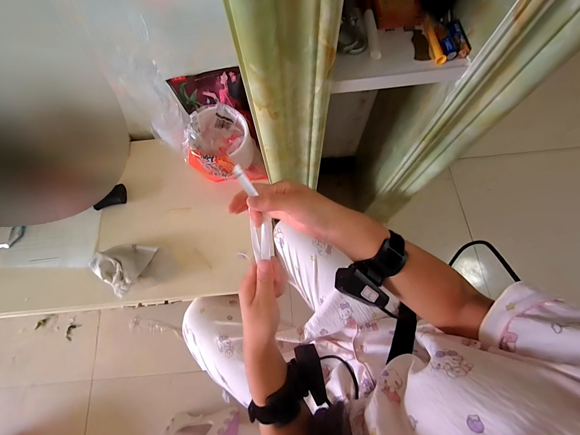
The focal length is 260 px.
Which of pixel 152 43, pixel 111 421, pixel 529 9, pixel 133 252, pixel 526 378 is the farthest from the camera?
pixel 111 421

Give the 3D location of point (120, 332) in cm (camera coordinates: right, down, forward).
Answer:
(-52.6, 35.8, 81.1)

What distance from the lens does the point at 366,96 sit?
2.017ft

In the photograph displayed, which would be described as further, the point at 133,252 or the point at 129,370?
the point at 129,370

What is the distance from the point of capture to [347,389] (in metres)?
0.433

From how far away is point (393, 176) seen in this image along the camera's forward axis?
571mm

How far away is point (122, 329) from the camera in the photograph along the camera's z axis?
0.811 metres

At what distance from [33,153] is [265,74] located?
0.598 m

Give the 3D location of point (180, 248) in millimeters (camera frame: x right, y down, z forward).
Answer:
(-241, 67, 573)

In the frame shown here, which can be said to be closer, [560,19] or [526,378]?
[526,378]

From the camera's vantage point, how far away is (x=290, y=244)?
543mm

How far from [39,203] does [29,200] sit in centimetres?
1.8

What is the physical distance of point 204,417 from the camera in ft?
2.311

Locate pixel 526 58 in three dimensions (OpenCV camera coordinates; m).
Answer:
(0.258, -0.173, 0.282)

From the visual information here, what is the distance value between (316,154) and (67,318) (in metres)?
0.942

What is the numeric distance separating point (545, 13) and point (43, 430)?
1.317 meters

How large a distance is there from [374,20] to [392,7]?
29mm

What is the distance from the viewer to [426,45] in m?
0.318

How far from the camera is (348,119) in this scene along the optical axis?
0.686 metres

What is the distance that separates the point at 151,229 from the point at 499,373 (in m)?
0.604

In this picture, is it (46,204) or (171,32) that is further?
(46,204)

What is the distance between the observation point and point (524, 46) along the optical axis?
269mm

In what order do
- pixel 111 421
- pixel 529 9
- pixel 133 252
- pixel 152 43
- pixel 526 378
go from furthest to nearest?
pixel 111 421
pixel 133 252
pixel 152 43
pixel 529 9
pixel 526 378
